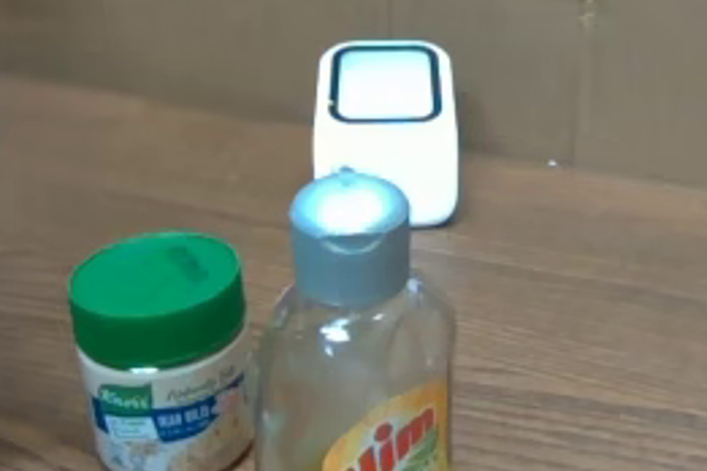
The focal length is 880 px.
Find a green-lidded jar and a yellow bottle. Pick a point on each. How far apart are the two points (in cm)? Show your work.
Green-lidded jar: pixel (155, 288), depth ≈ 33.4 cm
Yellow bottle: pixel (353, 364), depth ≈ 22.8 cm
Offset in the image plane ≈ 8.6 cm
Depth offset = 33.4 - 22.8 = 10.6 cm
Distance = √(offset in the image plane² + depth offset²) = √(8.6² + 10.6²) = 13.6 cm
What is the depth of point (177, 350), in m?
0.324
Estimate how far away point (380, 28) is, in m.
0.680
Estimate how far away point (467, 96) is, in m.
0.671
